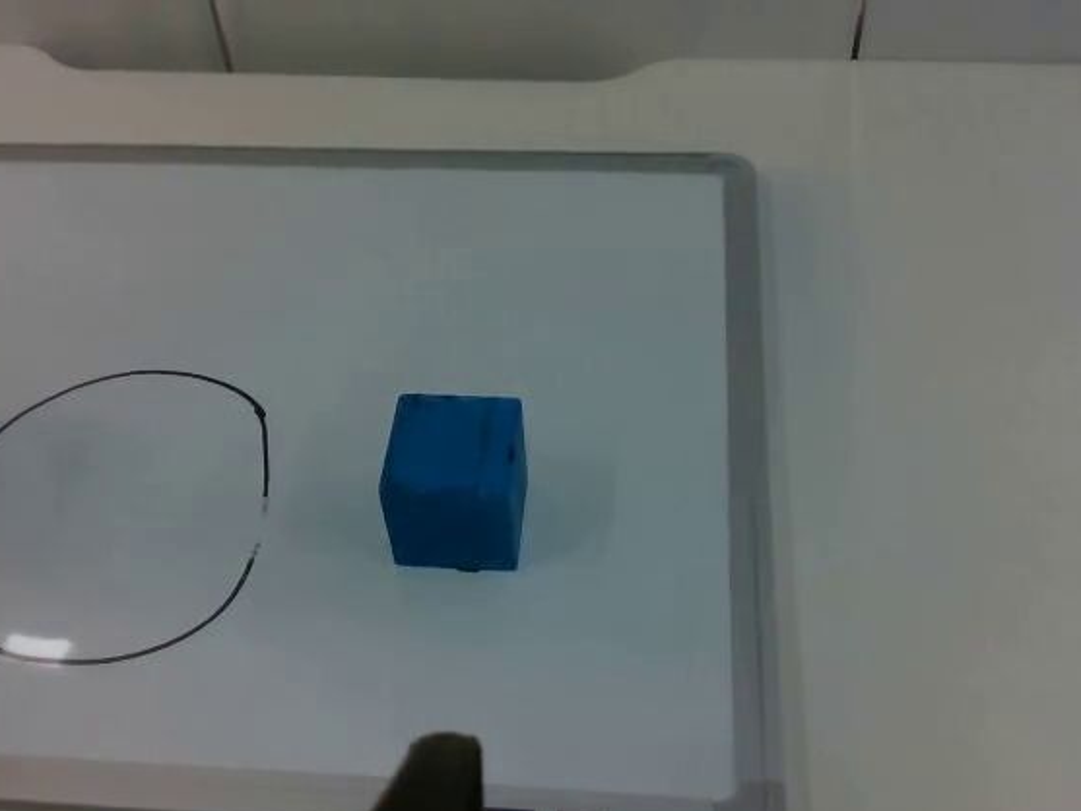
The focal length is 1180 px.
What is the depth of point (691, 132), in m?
0.667
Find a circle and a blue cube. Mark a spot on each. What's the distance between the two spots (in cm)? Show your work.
Circle: pixel (92, 538), depth ≈ 49.0 cm
Blue cube: pixel (453, 466), depth ≈ 43.7 cm
Offset across the image ≈ 15.4 cm
Depth offset = 49.0 - 43.7 = 5.3 cm
Straight-line distance = √(offset across the image² + depth offset²) = √(15.4² + 5.3²) = 16.3 cm
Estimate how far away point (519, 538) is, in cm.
46.8
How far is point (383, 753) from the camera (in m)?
0.420
